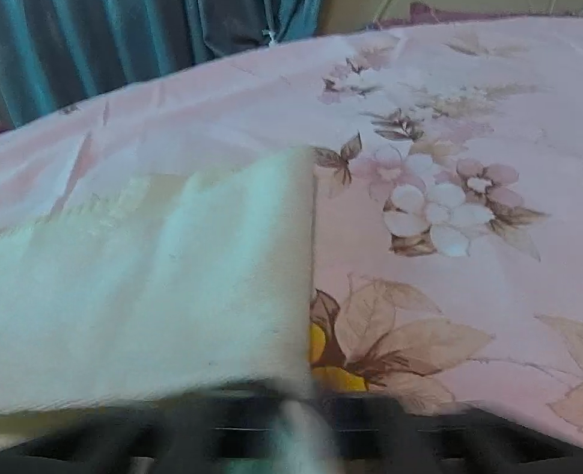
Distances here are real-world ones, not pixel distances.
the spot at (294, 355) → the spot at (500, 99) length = 11.2 in
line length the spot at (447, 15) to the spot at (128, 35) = 42.8 in
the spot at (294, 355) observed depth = 5.5 in
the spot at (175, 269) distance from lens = 7.5 in
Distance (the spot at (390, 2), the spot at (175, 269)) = 59.2 in
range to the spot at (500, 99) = 12.5 in
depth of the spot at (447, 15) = 54.2 in
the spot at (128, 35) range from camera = 52.4 in
